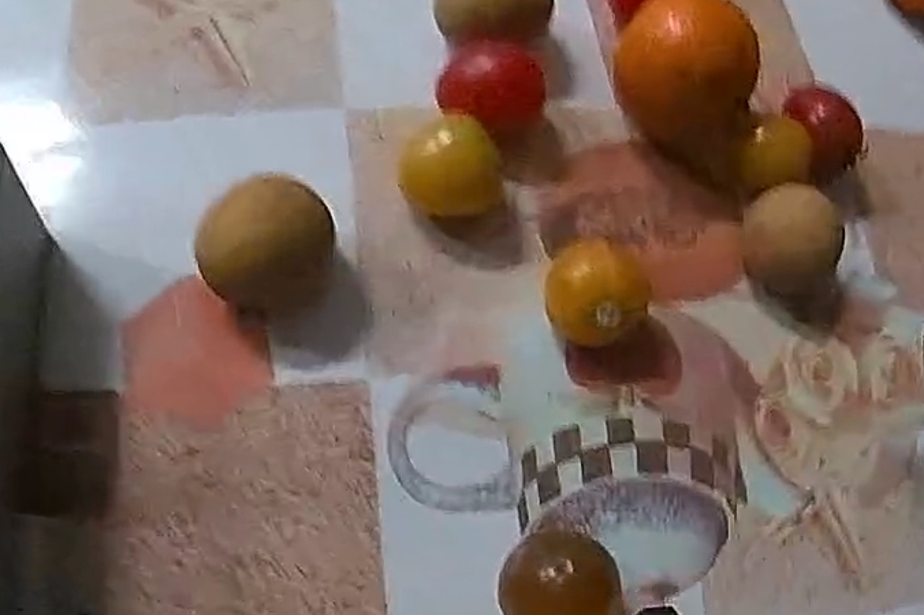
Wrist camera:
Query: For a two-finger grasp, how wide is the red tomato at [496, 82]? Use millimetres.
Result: Looks like 23 millimetres.
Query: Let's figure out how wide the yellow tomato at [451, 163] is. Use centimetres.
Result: 2.1 centimetres, roughly.
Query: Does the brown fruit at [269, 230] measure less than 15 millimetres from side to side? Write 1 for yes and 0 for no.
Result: 0
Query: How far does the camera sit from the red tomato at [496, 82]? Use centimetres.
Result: About 16.8 centimetres.
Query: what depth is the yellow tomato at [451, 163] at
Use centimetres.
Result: The camera is 16.2 centimetres from the yellow tomato at [451, 163].
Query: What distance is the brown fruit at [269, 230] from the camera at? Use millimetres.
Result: About 152 millimetres.
